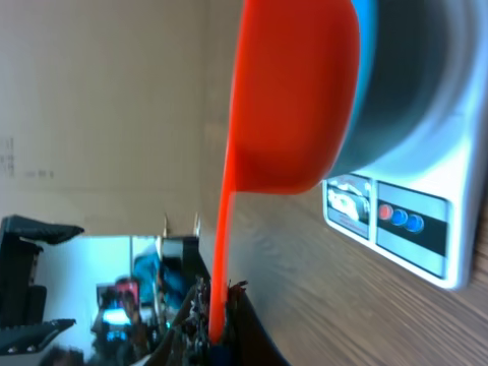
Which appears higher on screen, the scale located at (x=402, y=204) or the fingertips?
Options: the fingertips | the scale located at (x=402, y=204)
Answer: the scale located at (x=402, y=204)
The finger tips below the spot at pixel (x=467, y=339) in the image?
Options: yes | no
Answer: no
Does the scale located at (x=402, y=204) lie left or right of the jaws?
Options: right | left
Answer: right
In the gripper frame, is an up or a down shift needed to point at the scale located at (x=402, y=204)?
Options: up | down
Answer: down
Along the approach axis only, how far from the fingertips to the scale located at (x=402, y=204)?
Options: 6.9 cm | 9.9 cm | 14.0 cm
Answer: 14.0 cm
